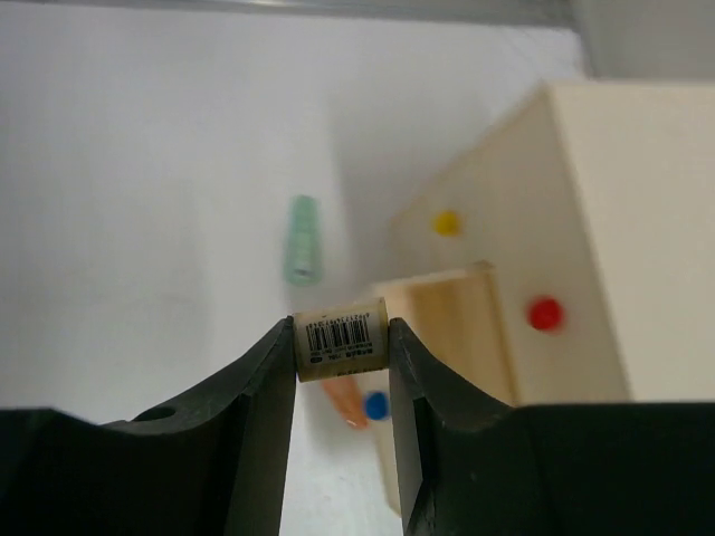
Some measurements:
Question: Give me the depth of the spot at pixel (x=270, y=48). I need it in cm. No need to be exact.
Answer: 44 cm

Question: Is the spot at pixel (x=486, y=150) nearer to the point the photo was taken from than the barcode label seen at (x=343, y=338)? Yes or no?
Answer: No

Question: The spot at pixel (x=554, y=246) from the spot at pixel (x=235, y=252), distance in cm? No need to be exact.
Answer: 27 cm

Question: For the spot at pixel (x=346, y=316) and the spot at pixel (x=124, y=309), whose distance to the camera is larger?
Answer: The spot at pixel (x=124, y=309)

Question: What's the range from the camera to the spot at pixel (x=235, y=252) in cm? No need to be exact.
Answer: 39 cm

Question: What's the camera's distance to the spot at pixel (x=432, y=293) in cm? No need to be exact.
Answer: 32 cm

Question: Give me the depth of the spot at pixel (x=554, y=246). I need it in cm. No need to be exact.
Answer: 22 cm

